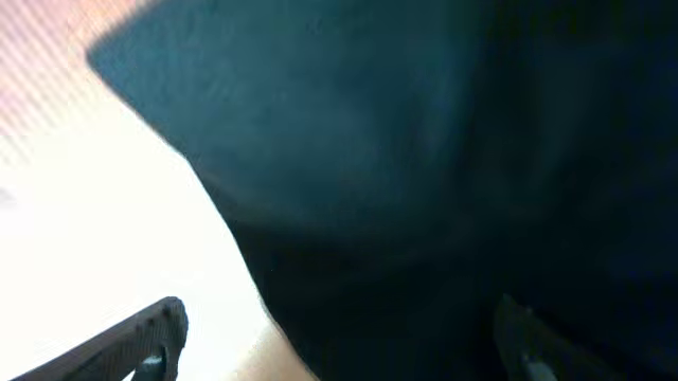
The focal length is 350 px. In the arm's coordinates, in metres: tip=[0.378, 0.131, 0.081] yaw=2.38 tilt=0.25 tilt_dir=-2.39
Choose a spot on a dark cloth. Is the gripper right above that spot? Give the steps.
Dark cloth: pixel (427, 141)
Going straight down, the gripper lands at: (338, 220)
Error right in the image ~ 0.046 m
Error up in the image ~ 0.042 m
Image right, in the arm's axes = (cos(yaw), sin(yaw)) = (cos(2.38), sin(2.38)) = (-0.724, 0.690)
Image up, in the arm's axes = (-sin(yaw), cos(yaw)) = (-0.690, -0.724)
Move = error right * image right + error up * image up = 0.046 * (-0.724, 0.690) + 0.042 * (-0.690, -0.724) = (-0.062, 0.001) m
New position = tip + move = (0.378, 0.131) + (-0.062, 0.001) = (0.316, 0.132) m
Distance to move = sqrt((-0.062)**2 + 0.001**2) = 0.062 m
Lined up (within 0.02 m)? 0.062 >= 0.02, so no
